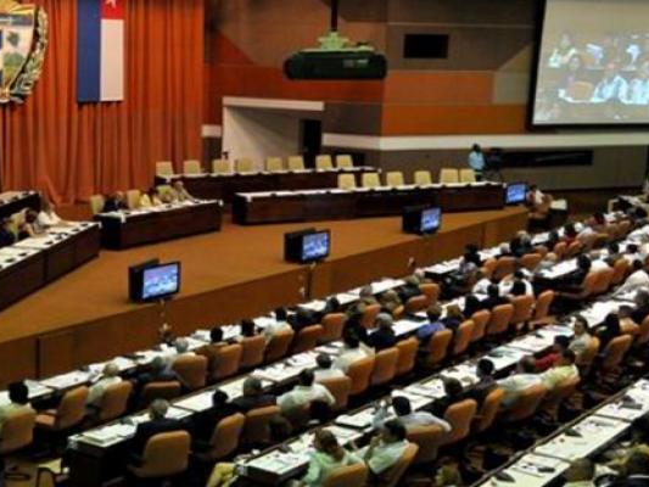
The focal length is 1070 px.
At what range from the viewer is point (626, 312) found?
1285cm

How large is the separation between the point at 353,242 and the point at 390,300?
4489mm

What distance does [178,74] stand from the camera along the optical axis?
23022mm

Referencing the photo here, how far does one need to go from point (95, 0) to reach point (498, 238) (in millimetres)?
9106

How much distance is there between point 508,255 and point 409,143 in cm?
780

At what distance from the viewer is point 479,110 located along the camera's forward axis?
984 inches

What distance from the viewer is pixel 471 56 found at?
24708mm

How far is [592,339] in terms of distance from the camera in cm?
1151

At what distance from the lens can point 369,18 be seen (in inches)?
927

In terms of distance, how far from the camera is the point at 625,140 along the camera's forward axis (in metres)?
27.2

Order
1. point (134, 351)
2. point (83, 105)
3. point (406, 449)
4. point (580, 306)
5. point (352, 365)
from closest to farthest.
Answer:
point (406, 449)
point (352, 365)
point (134, 351)
point (580, 306)
point (83, 105)

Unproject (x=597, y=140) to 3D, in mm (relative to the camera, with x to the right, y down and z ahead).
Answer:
(6714, -2536, 26689)

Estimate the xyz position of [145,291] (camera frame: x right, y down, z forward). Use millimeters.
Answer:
(-2205, 593, 13094)

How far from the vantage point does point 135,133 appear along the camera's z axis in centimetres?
2206

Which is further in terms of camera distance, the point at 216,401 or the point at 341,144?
the point at 341,144

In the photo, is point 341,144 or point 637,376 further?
point 341,144

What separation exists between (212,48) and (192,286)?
12.5 metres

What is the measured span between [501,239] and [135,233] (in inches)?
307

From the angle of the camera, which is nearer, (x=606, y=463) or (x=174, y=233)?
(x=606, y=463)

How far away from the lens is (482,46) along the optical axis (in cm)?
2474

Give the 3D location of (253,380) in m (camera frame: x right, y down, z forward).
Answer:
(-0.63, 1.23, 9.58)

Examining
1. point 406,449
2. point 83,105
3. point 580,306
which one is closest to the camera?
point 406,449

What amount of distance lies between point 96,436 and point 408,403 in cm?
261
